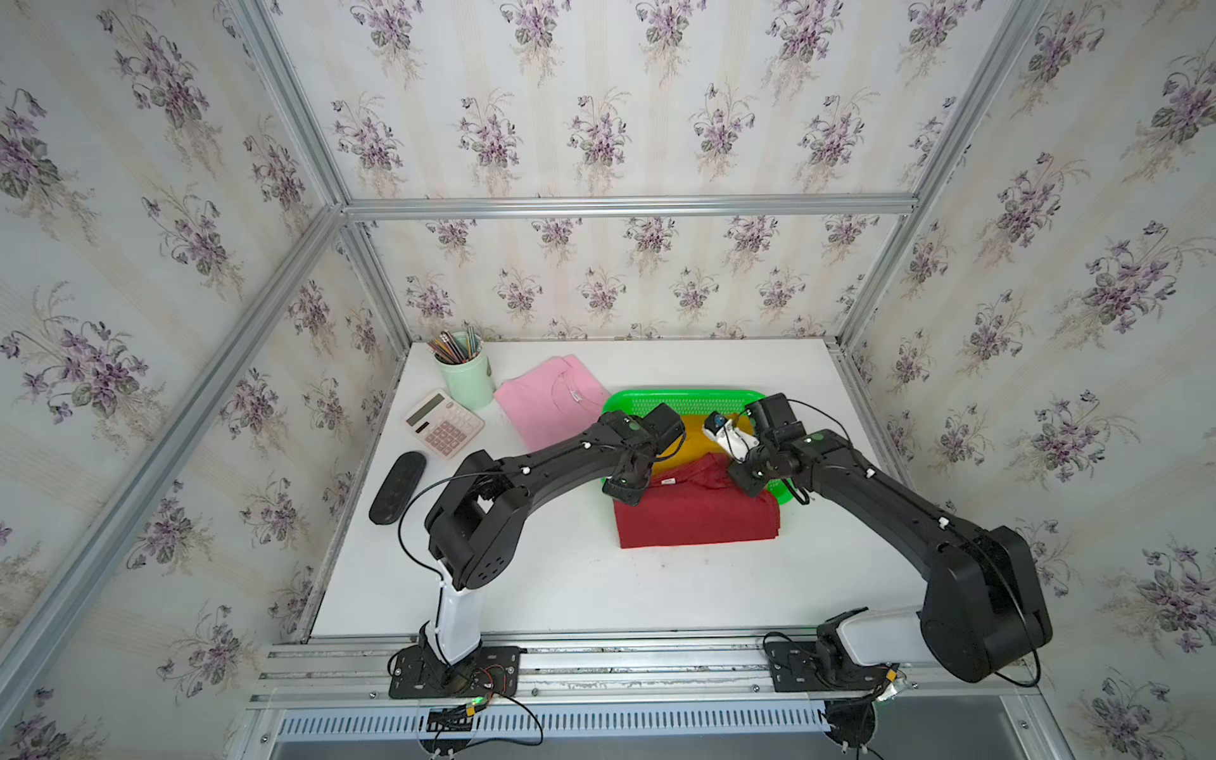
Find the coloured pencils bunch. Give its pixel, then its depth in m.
(447, 349), 1.025 m
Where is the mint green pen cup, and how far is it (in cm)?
(470, 384), 104.6 cm
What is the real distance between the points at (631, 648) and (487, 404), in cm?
60.6
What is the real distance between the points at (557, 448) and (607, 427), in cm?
9.5
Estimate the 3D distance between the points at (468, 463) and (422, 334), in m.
0.853
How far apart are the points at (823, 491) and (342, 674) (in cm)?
80.5
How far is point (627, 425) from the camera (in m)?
0.656
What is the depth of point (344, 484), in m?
1.003
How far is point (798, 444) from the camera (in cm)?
62.8
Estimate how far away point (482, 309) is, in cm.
119.5
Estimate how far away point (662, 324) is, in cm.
124.6
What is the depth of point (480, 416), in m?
1.078
